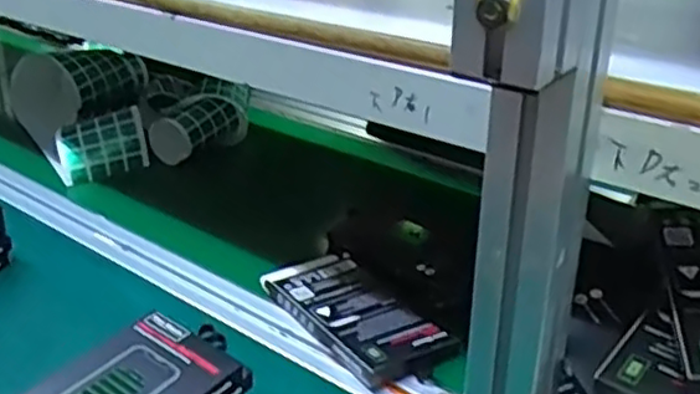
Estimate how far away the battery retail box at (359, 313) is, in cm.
58.0
